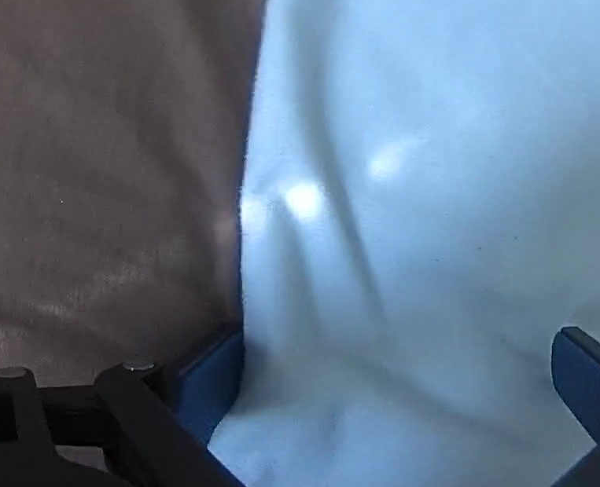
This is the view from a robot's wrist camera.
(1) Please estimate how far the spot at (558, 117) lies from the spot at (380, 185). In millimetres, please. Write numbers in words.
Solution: sixty-three millimetres
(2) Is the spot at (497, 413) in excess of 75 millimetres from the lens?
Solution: yes
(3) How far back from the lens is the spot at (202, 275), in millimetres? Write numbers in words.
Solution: one hundred forty-four millimetres
